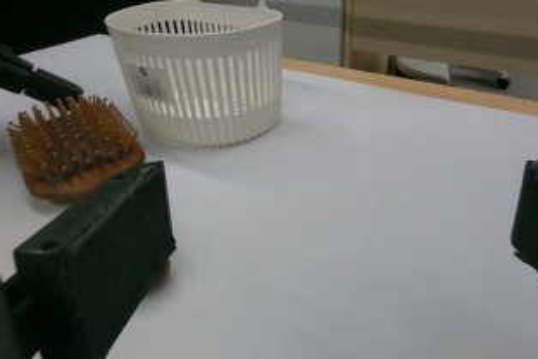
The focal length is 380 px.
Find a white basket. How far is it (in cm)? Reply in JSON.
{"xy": [197, 49], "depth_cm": 28.1}
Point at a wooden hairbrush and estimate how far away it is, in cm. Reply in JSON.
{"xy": [76, 147], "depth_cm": 28.0}
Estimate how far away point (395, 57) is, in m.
2.152
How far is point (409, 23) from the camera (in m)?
1.416
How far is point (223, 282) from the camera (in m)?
0.209
